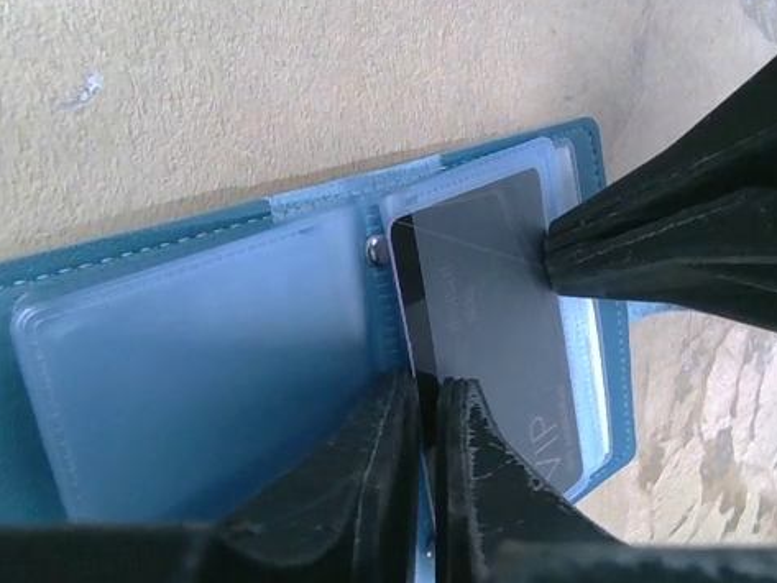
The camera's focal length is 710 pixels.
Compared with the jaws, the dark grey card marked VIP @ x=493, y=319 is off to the right.
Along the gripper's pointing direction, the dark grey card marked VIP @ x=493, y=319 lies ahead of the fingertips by 2.1 cm.
